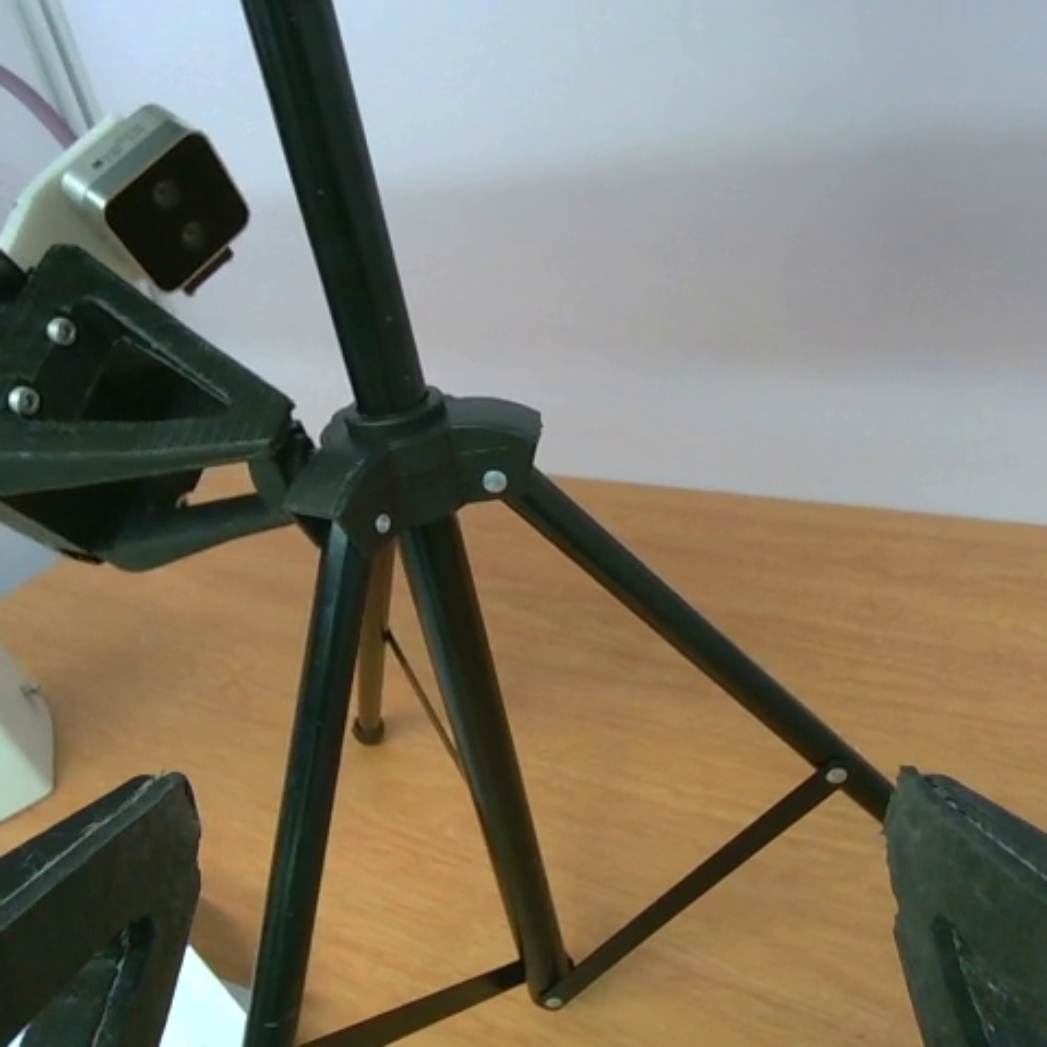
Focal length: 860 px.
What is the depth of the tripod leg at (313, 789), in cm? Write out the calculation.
Physical span ≈ 1.3 cm
Edge pixels: (283, 785), (335, 793)
Apparent span = √((335 − 283)² + (793 − 785)²) = 53 px
Depth = focal length × physical span ÷ apparent span = 860 × 1.3 ÷ 53 = 21.1 cm
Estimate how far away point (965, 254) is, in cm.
52.7
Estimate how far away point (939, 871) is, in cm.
8.2
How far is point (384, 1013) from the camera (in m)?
0.352
